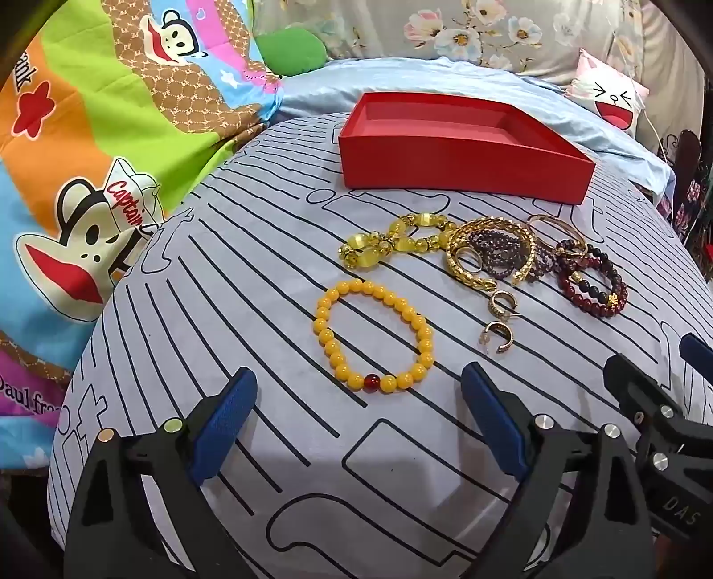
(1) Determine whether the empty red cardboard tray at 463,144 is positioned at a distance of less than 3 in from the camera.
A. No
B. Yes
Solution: A
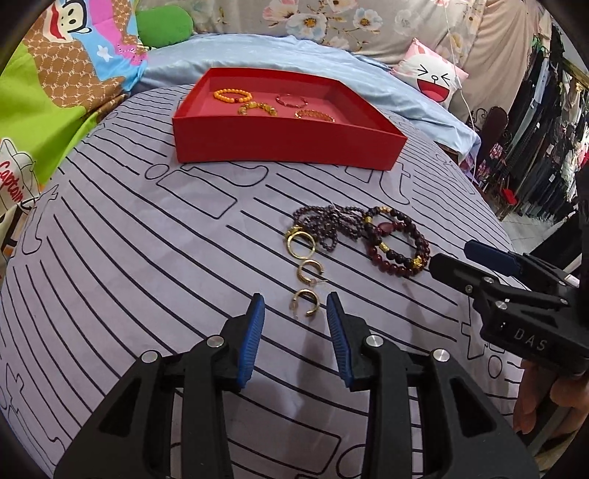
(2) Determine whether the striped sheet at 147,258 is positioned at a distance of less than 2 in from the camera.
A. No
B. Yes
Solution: A
